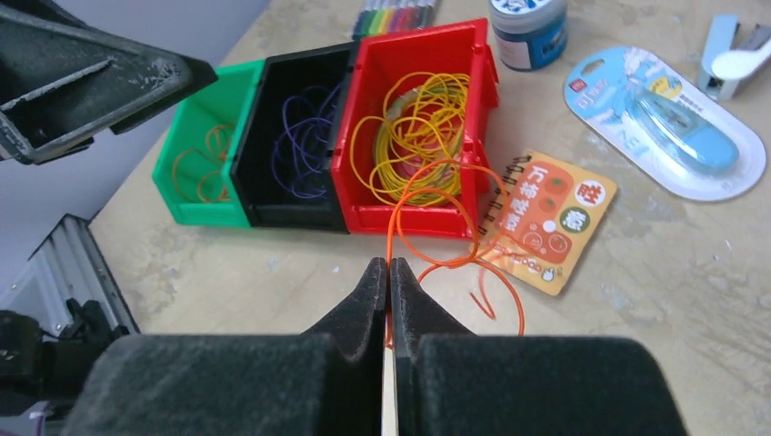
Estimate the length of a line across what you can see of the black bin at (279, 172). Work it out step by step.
Actual size ≈ 18.3 cm
Opposite edges: (287, 227), (297, 52)
Apparent size = √((297 - 287)² + (227 - 52)²) = 175 px
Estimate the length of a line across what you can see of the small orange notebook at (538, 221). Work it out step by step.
Actual size ≈ 10.3 cm
Opposite edges: (511, 273), (569, 164)
Apparent size = √((569 - 511)² + (273 - 164)²) = 123 px
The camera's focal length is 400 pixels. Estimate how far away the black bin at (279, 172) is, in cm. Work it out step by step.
Depth = focal length · actual size / apparent size = 400 · 18.3 / 175 = 41.8 cm
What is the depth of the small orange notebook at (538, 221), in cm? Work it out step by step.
Depth = focal length · actual size / apparent size = 400 · 10.3 / 123 = 33.5 cm
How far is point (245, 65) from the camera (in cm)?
44.0
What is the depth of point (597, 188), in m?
0.312
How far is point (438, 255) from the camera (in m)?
0.357
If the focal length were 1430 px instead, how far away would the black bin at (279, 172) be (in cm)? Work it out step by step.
Depth = focal length · actual size / apparent size = 1430 · 18.3 / 175 = 149.5 cm
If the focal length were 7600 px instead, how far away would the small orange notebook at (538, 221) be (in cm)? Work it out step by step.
Depth = focal length · actual size / apparent size = 7600 · 10.3 / 123 = 636.4 cm
